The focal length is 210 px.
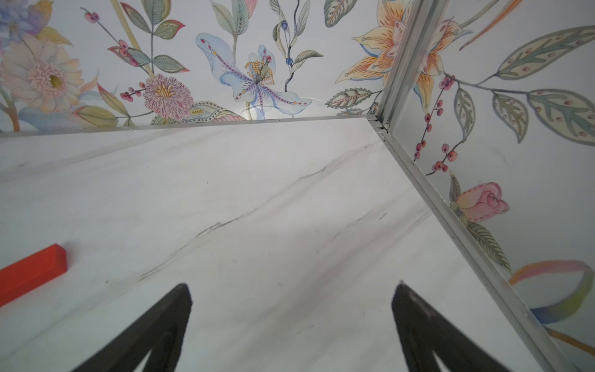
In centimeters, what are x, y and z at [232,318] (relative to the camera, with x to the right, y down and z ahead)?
(-5.5, 12.6, 19.7)

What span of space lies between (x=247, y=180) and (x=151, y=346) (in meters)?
0.25

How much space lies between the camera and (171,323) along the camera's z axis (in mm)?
81

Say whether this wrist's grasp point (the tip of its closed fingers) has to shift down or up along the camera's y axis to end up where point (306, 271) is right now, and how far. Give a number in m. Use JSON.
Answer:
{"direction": "down", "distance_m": 0.048}

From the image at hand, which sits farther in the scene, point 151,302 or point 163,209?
point 163,209

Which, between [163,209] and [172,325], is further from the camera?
[163,209]

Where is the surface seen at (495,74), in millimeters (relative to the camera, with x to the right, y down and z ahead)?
(270, -124, 272)

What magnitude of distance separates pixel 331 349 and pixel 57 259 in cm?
28.6

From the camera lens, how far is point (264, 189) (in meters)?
0.30

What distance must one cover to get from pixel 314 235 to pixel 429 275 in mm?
131

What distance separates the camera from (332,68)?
0.43 metres

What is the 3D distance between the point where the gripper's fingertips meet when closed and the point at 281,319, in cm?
12.9

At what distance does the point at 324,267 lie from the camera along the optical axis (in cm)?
23.1

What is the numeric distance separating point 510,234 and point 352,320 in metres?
0.24

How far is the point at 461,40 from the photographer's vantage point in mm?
313

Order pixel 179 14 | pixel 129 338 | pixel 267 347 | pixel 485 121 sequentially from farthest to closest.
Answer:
pixel 179 14, pixel 485 121, pixel 267 347, pixel 129 338

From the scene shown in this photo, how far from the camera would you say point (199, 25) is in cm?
35.5

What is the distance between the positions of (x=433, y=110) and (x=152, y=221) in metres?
0.47

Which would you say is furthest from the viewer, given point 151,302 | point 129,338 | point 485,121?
point 485,121

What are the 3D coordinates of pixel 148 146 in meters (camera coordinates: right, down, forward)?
(-0.246, -0.048, 0.361)

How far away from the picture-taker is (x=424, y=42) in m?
0.37

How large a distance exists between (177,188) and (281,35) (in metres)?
0.30

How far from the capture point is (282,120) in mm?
457

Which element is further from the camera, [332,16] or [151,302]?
[332,16]

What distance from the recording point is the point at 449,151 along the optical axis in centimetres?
34.5

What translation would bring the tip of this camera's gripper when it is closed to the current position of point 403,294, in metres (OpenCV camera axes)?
(0.048, -0.004, -0.008)

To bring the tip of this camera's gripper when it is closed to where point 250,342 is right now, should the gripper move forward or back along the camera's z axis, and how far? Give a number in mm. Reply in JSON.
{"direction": "forward", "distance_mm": 91}
